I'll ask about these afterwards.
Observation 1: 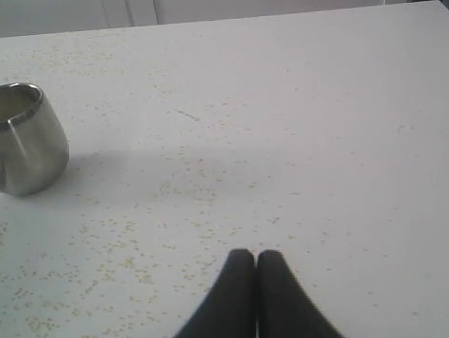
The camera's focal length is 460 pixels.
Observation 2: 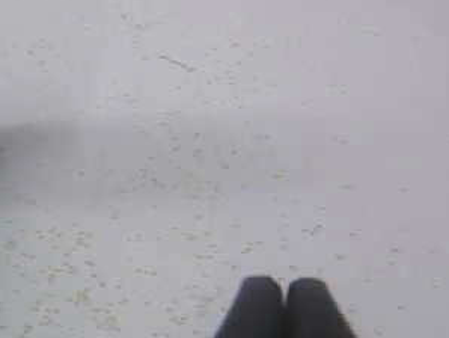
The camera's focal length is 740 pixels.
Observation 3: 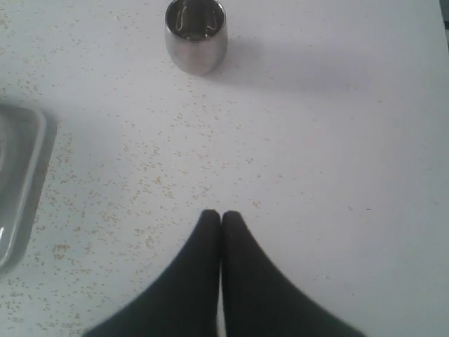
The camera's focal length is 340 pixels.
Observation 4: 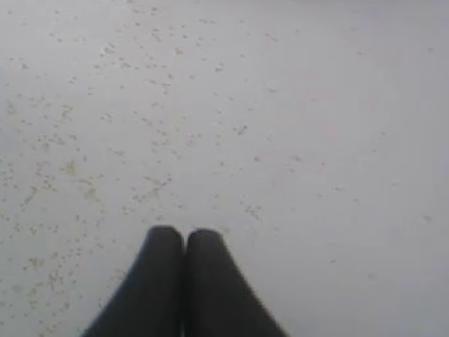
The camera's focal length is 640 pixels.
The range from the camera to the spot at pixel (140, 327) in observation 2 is 34 centimeters.
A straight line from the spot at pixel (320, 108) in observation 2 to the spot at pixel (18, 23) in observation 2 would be 24 centimeters long.
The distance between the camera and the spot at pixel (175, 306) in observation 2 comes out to 35 centimeters.
